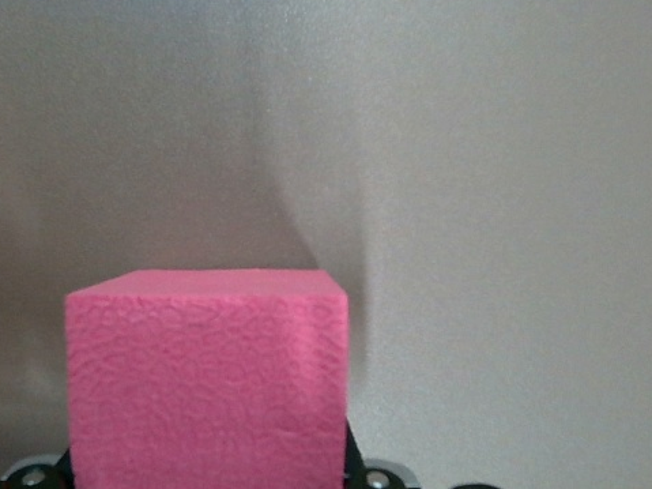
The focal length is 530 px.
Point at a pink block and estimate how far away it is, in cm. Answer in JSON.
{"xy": [207, 373], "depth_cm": 10.2}
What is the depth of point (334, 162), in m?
0.169
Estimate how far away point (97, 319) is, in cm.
10.2
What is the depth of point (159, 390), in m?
0.103
